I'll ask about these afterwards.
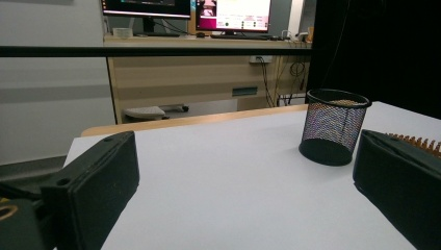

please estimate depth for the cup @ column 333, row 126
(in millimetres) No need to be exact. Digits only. 319
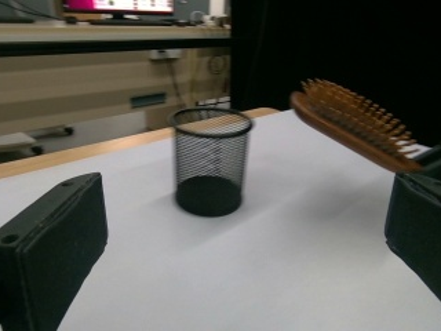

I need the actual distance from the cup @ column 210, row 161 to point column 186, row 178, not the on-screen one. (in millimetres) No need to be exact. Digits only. 35
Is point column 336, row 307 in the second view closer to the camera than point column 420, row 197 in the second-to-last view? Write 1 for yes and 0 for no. 0
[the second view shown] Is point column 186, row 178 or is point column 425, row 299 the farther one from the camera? point column 186, row 178
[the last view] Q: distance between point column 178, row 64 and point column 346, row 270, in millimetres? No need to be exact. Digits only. 1529
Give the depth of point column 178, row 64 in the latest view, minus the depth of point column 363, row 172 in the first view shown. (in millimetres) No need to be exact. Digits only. 1526
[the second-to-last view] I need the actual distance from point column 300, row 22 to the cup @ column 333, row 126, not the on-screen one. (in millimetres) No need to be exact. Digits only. 4503
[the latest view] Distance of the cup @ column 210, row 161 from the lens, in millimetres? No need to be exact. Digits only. 293
